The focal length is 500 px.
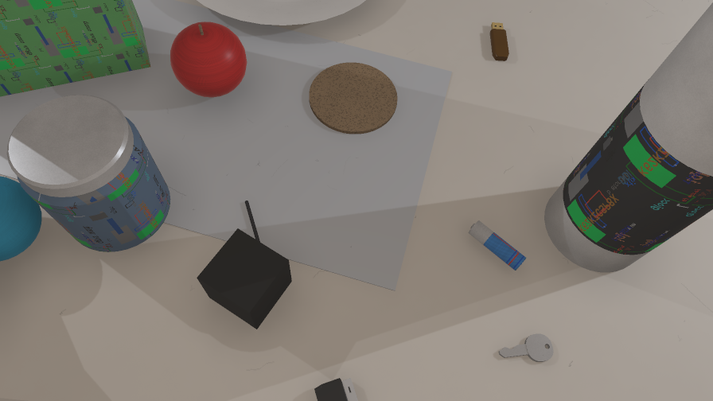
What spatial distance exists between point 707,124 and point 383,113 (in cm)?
27.7

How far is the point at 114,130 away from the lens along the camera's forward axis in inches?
13.54

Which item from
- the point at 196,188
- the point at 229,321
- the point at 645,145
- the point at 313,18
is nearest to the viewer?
the point at 645,145

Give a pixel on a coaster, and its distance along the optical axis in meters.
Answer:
(352, 98), 0.499 meters

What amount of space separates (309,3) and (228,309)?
13.61 inches

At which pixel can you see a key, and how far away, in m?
(531, 348), 0.393 m

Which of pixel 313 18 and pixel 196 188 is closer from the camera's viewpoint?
pixel 196 188

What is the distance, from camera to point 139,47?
1.579 feet

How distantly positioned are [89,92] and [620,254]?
1.626ft

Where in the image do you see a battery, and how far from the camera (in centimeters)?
(496, 245), 42.3 centimeters

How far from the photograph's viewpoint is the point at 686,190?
0.313 meters

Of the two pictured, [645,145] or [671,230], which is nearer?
[645,145]

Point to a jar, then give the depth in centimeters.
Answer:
(90,172), 32.8 centimeters

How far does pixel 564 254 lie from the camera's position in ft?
1.426

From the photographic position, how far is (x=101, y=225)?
1.203 feet

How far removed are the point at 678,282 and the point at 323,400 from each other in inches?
12.43

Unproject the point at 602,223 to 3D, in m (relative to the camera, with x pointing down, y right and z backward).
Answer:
(0.018, 0.184, -0.378)

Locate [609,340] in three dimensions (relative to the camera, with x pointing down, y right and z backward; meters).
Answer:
(0.112, 0.203, -0.404)

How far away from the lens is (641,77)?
1.782ft

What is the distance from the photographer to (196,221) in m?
0.430

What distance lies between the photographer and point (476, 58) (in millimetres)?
541
